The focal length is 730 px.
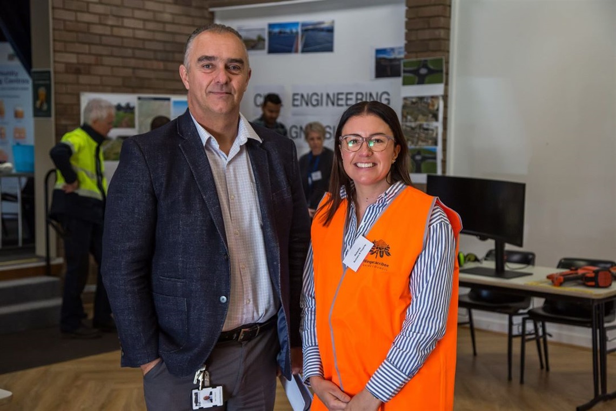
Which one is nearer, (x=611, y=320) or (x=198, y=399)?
(x=198, y=399)

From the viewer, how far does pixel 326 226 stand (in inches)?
81.5

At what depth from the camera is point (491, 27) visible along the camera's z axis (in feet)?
19.7

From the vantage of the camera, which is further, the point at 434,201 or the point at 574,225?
the point at 574,225

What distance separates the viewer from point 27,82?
7.85 meters

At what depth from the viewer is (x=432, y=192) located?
16.2ft

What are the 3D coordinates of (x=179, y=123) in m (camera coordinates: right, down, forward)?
(-0.36, -0.23, 2.02)

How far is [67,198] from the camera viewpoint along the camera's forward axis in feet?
18.4

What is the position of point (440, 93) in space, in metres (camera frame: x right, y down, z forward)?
(1.11, -0.94, 6.11)

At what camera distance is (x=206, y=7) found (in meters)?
7.75

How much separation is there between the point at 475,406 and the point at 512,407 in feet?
0.70

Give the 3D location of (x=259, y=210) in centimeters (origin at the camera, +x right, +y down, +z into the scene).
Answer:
(-14, 1, 203)

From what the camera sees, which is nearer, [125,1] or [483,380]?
[483,380]

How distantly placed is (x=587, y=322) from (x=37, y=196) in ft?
16.2

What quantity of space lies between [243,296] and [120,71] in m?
5.62

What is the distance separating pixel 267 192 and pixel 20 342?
428 cm

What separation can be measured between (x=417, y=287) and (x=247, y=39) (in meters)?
6.22

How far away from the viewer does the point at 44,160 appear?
675cm

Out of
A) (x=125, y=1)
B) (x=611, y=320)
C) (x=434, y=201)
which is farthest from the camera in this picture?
(x=125, y=1)

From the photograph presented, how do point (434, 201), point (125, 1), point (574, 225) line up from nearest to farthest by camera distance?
1. point (434, 201)
2. point (574, 225)
3. point (125, 1)

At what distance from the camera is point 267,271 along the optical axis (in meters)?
2.03

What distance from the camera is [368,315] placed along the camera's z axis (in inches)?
74.5

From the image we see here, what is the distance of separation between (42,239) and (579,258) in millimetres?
4716
